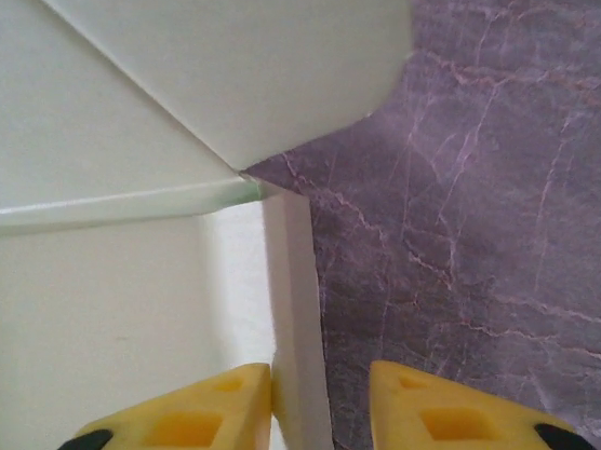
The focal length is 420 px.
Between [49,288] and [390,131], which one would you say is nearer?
[390,131]

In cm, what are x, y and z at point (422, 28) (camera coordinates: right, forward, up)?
(3.6, 12.2, 5.8)

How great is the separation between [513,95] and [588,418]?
9.3 centimetres

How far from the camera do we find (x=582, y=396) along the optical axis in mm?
115

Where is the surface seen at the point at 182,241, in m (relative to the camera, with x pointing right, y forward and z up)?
(-0.037, 0.133, -0.005)

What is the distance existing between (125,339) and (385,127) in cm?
10.7

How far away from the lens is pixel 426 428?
0.06 m

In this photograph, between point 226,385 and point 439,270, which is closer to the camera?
point 226,385

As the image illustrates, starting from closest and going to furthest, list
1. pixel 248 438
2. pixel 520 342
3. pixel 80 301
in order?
1. pixel 248 438
2. pixel 520 342
3. pixel 80 301

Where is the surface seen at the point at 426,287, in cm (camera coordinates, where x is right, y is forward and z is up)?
(3.7, 12.4, -1.9)

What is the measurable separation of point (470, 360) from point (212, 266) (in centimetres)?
8.2

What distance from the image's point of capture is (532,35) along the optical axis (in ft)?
0.38

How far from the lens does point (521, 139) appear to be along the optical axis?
116 millimetres

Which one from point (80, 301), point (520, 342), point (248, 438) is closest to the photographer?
point (248, 438)

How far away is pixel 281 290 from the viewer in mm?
108

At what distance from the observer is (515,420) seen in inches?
2.54

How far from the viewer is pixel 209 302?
0.433 feet

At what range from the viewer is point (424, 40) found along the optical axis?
0.400ft

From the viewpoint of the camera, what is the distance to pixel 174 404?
0.242ft

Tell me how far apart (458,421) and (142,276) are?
0.339 ft

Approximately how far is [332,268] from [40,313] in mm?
102

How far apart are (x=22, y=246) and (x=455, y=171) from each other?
0.14 meters

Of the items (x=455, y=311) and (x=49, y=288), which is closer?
(x=455, y=311)
